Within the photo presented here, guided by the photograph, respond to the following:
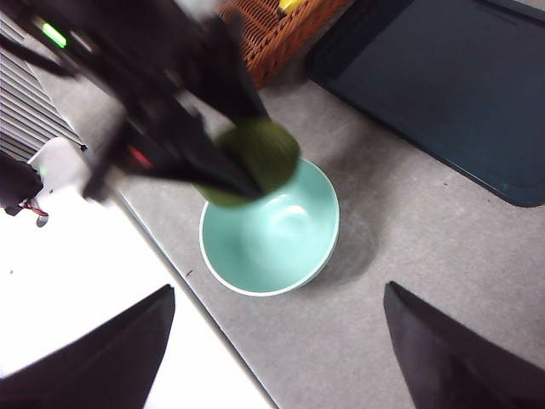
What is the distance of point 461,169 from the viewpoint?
0.315 meters

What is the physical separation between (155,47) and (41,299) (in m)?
0.377

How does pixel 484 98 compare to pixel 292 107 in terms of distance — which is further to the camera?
pixel 292 107

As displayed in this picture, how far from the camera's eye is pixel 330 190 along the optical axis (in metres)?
0.301

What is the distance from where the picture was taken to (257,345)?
33.2 centimetres

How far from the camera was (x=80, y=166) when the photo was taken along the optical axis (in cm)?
48.8

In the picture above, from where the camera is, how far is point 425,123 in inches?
13.53

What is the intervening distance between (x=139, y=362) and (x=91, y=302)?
35.6 cm

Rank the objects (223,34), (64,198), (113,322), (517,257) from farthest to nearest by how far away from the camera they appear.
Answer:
1. (64,198)
2. (517,257)
3. (223,34)
4. (113,322)

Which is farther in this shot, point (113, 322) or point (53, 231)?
point (53, 231)

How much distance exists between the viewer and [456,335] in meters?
0.087

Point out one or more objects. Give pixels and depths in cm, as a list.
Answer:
- dark tray [443,81]: 35.2 cm

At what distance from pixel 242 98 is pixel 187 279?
0.208m

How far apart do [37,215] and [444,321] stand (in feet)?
1.710

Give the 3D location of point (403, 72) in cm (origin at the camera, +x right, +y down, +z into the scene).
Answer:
(11.9, -12.5, 37.0)

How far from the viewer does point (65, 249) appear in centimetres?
44.8

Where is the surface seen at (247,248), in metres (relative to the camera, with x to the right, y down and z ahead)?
(-0.030, 0.042, 0.354)

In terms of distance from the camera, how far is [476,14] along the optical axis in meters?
0.364
